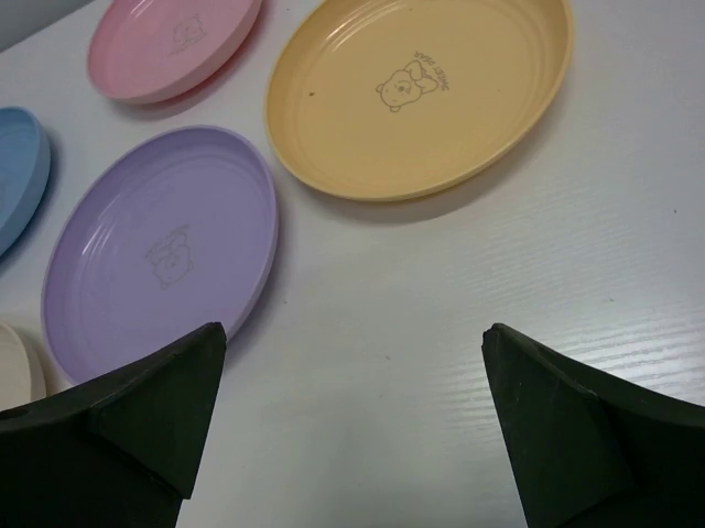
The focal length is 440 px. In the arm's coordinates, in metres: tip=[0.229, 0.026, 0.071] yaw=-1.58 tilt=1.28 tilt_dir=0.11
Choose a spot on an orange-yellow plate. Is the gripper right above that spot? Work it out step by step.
Orange-yellow plate: pixel (419, 94)
Spot straight below the gripper: (417, 373)
Gap right in the picture ≈ 0.014 m
Gap up in the picture ≈ 0.182 m
Picture right, in the arm's axes = (cos(yaw), sin(yaw)) = (cos(-1.58), sin(-1.58)) = (-0.009, -1.000)
Picture up, in the arm's axes = (-sin(yaw), cos(yaw)) = (1.000, -0.009)
Move = gap right × picture right + gap up × picture up = 0.014 × (-0.009, -1.000) + 0.182 × (1.000, -0.009) = (0.182, -0.016) m
Target = tip + move = (0.229, 0.026) + (0.182, -0.016) = (0.411, 0.010) m
Distance to move = √(0.182² + (-0.016)²) = 0.183 m
Lined up (within 0.02 m)? 0.183 ≥ 0.02, so no
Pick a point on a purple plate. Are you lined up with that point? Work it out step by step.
Purple plate: pixel (160, 257)
Spot straight below the gripper: (417, 373)
Gap right in the picture ≈ -0.187 m
Gap up in the picture ≈ 0.096 m
Picture right, in the arm's axes = (cos(yaw), sin(yaw)) = (cos(-1.58), sin(-1.58)) = (-0.009, -1.000)
Picture up, in the arm's axes = (-sin(yaw), cos(yaw)) = (1.000, -0.009)
Move = gap right × picture right + gap up × picture up = -0.187 × (-0.009, -1.000) + 0.096 × (1.000, -0.009) = (0.098, 0.186) m
Target = tip + move = (0.229, 0.026) + (0.098, 0.186) = (0.327, 0.212) m
Distance to move = √(0.098² + 0.186²) = 0.210 m
Lined up (within 0.02 m)? 0.210 ≥ 0.02, so no
